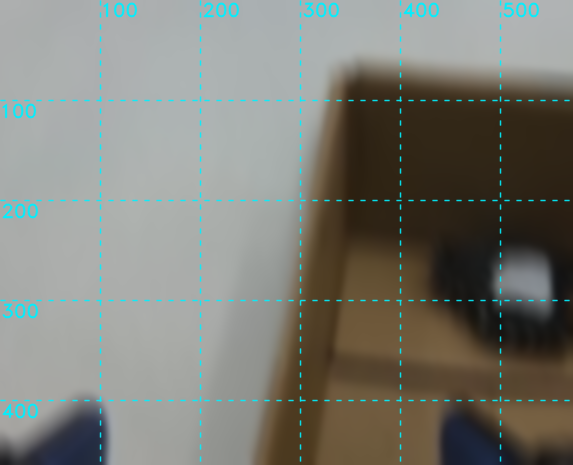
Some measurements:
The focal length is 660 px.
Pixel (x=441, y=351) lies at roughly 26 cm from the camera.
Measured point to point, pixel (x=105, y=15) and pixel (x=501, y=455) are 51 cm apart.
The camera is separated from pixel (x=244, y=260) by 33 cm.
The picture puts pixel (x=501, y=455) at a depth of 11 cm.
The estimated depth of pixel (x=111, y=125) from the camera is 42 cm.
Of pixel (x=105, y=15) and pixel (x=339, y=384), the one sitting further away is pixel (x=105, y=15).
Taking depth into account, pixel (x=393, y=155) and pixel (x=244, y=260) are 10 cm apart.
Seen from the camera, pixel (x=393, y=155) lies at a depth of 27 cm.
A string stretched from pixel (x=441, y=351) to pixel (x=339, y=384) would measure 4 cm.
